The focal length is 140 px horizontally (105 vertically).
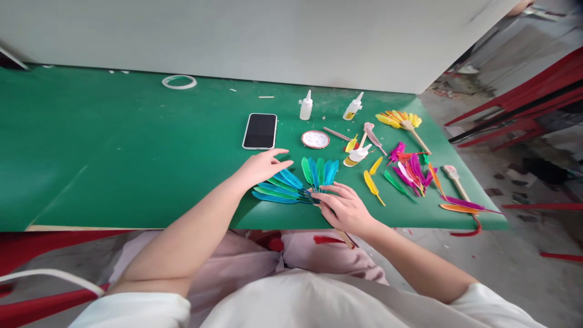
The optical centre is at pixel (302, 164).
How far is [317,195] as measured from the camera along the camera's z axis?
0.815 ft

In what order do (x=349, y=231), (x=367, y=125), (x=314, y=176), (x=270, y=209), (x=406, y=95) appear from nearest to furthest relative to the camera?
(x=349, y=231) → (x=270, y=209) → (x=314, y=176) → (x=367, y=125) → (x=406, y=95)

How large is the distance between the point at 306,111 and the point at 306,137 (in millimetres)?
97

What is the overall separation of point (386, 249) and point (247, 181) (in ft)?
0.90

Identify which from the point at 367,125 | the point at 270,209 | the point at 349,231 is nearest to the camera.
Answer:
the point at 349,231

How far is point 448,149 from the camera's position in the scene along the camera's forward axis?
0.41 meters

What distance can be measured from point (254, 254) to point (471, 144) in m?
2.11

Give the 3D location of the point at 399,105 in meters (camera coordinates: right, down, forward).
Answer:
(0.343, -0.276, 0.506)

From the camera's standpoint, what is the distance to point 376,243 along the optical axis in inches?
9.26

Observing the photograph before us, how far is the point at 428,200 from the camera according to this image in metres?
0.32

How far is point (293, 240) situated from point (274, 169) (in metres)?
0.23

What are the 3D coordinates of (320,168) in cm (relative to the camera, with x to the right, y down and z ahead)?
(4.1, 1.1, 32.0)

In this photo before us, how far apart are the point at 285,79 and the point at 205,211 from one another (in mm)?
586

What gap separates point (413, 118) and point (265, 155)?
496 millimetres

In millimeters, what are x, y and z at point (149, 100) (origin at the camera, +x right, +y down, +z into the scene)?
(-439, -244, 409)

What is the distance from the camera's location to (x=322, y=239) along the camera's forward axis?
0.31 m

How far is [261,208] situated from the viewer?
0.902 feet

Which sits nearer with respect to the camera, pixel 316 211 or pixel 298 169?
pixel 316 211

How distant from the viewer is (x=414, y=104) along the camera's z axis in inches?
20.41

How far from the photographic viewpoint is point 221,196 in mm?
208

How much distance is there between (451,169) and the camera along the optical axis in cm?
37.0

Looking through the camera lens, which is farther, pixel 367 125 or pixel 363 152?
pixel 367 125

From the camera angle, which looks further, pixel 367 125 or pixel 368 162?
pixel 367 125
